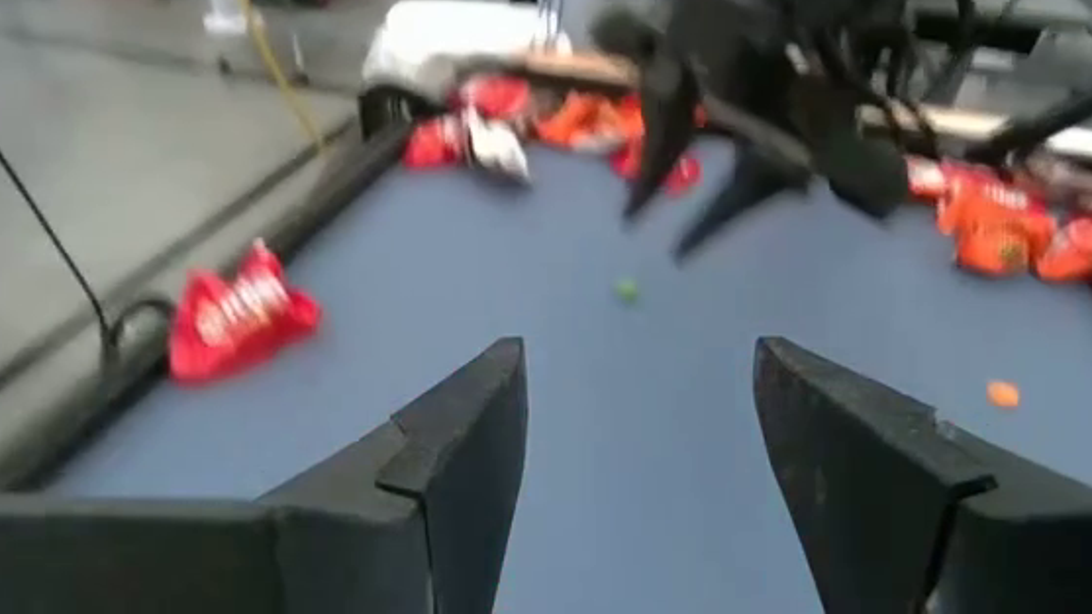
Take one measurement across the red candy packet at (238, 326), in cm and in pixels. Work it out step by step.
Real size ≈ 5.8 cm
Edges: (212, 272), (256, 364)
Size in the image = √((256 - 212)² + (364 - 272)²) = 102 px
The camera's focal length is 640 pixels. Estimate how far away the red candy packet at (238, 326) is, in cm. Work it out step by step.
Distance from the camera = focal length × real size / size in the image = 640 × 5.8 / 102 = 36.4 cm
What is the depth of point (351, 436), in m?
0.317
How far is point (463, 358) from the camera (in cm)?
36.6
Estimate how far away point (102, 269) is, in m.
1.741
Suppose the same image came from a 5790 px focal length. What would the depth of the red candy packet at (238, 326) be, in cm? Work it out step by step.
Distance from the camera = focal length × real size / size in the image = 5790 × 5.8 / 102 = 329.2 cm
